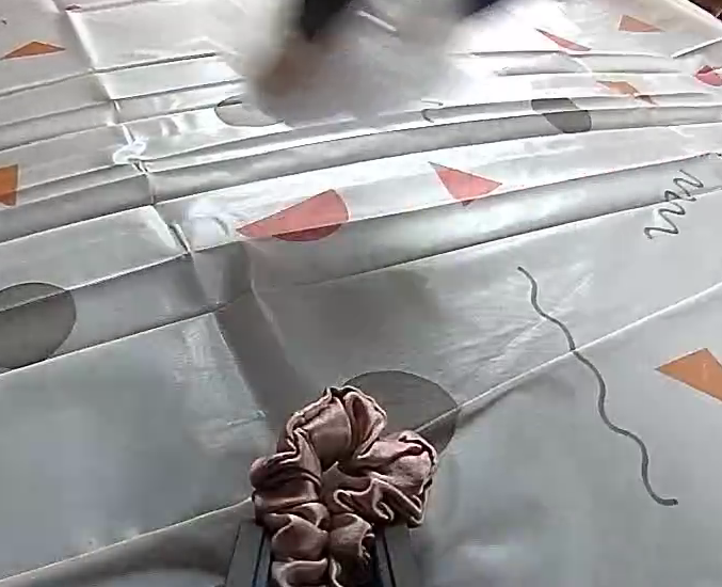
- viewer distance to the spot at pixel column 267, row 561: 101mm.
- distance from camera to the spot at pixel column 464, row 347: 167mm.
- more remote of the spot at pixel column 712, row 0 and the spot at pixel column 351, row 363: The spot at pixel column 712, row 0.
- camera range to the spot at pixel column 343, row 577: 105mm.
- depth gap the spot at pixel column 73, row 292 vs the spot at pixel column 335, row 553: 56mm.
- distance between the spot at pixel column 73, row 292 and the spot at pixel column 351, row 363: 77mm.
